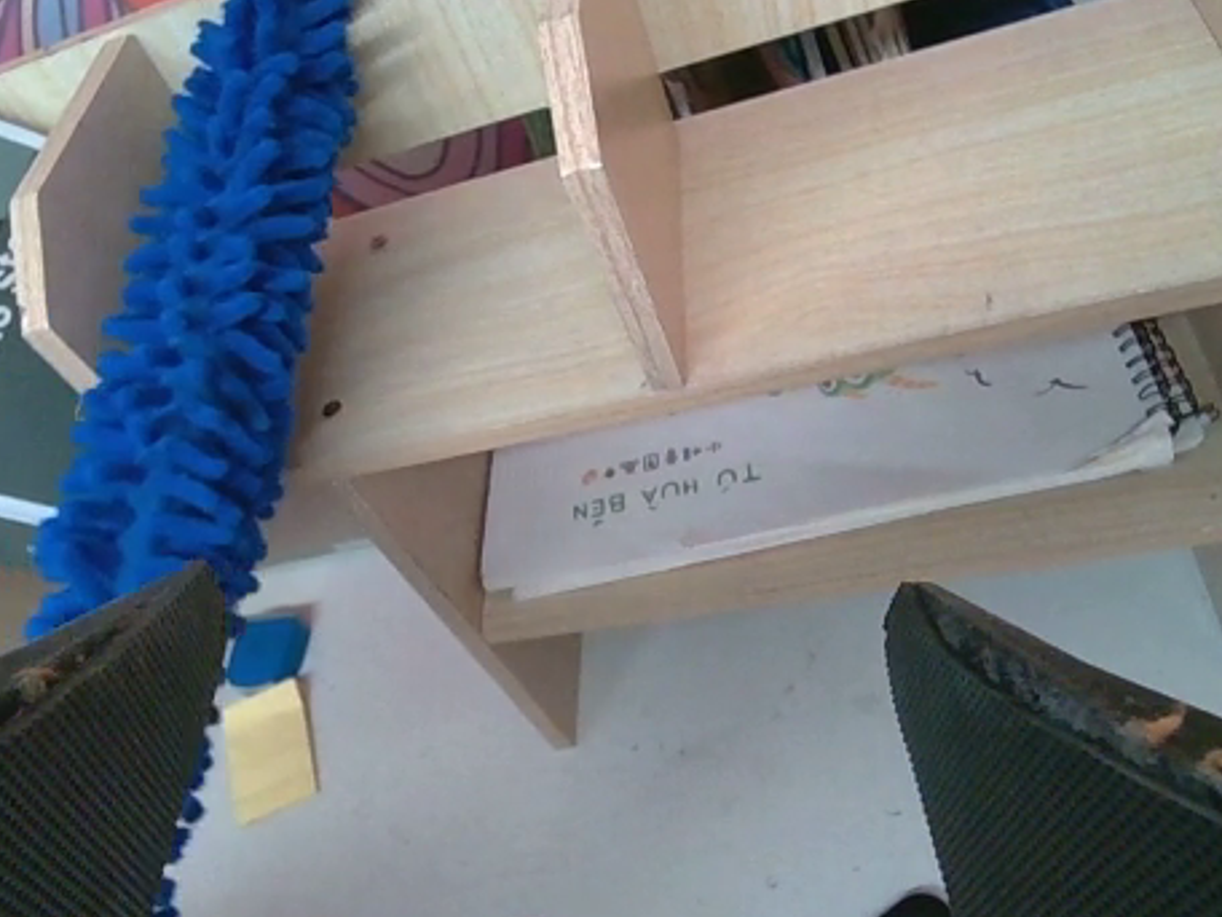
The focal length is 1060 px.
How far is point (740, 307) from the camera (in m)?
0.349
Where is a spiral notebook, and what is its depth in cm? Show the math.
Position in the image: (874, 449)
Opposite edges: (487, 529), (1187, 383)
Span in the image = √((1187 − 487)² + (529 − 383)²) = 715 px
Physical span ≈ 29.2 cm
Distance = focal length × physical span ÷ span in the image = 1060 × 29.2 ÷ 715 = 43.3 cm
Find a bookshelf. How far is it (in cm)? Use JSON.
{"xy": [1185, 148], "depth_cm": 32.1}
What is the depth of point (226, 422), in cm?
30.9
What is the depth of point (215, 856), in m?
0.596
